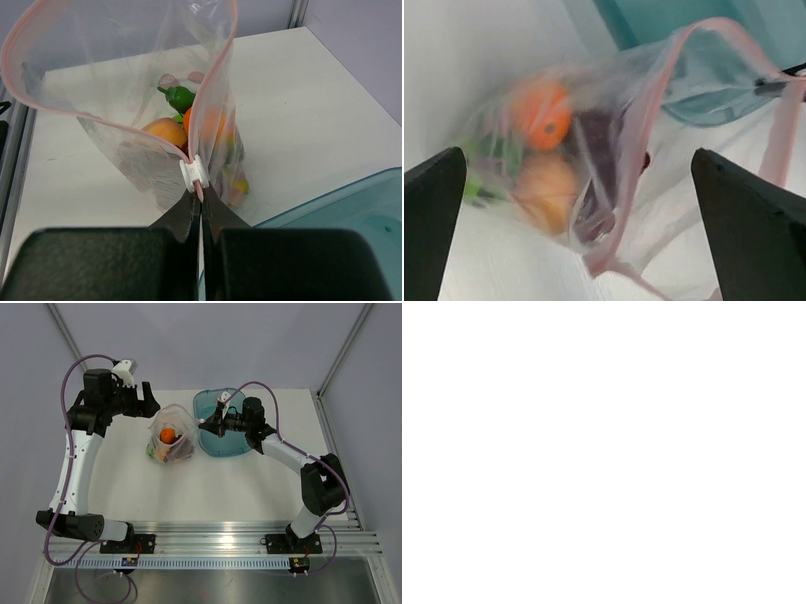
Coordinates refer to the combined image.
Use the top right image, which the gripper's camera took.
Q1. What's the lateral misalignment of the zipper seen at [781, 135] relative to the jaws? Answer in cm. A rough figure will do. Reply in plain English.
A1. The side-to-side move that centers the gripper on the zipper seen at [781, 135] is 13cm right.

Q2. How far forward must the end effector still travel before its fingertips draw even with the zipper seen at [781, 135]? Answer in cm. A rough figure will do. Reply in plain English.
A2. Looking down the gripper's axis, the fingertips are behind the zipper seen at [781, 135] by 7cm.

